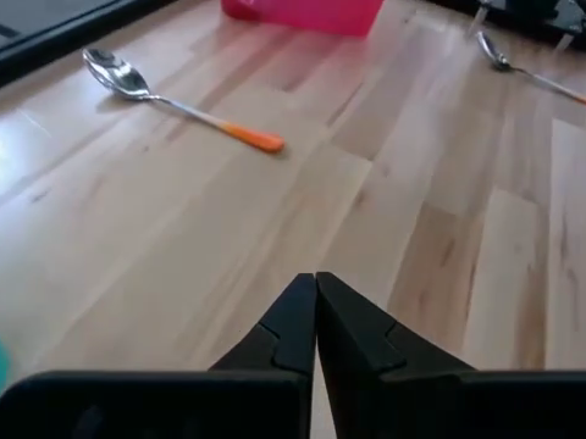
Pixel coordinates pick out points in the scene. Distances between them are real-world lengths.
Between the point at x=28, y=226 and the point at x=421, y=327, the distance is 227 millimetres.
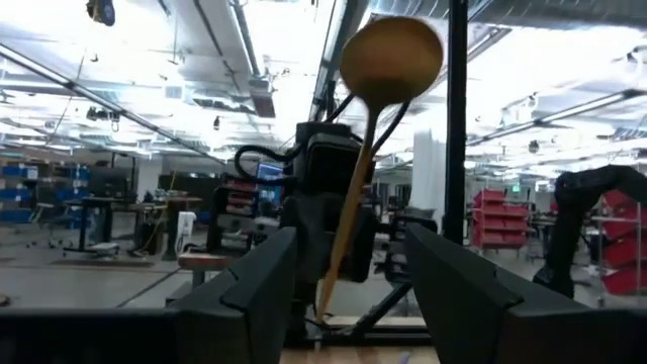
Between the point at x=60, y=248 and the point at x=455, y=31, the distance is 6452 millimetres.
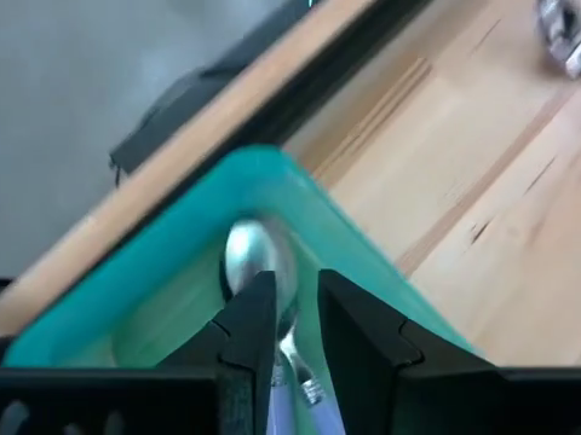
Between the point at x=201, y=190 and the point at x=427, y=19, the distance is 180 millimetres.
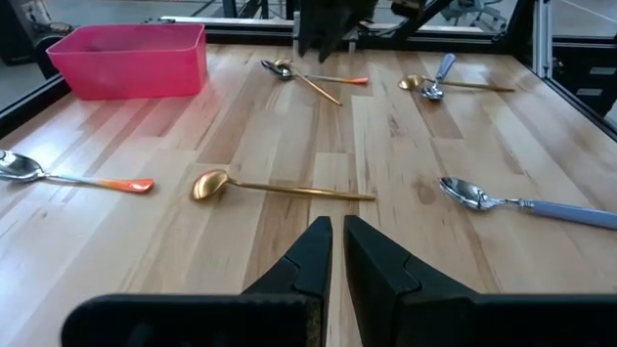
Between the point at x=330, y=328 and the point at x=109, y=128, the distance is 356 millimetres.
